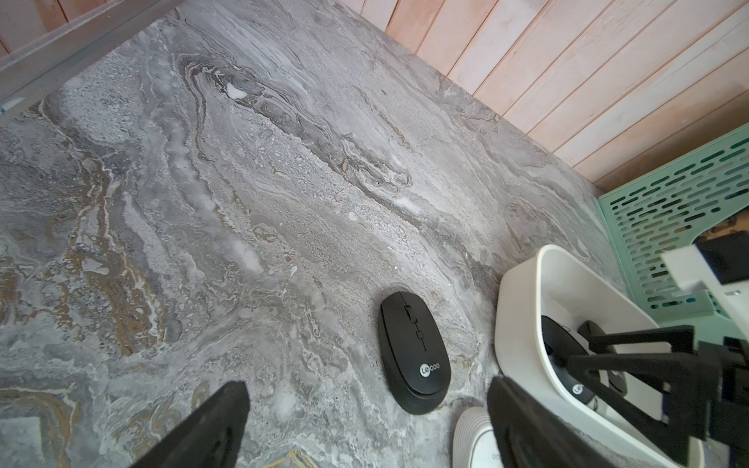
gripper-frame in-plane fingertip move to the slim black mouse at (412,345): 3.7 cm right, 8.5 cm down.
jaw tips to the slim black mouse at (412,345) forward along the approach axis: 9.6 cm.
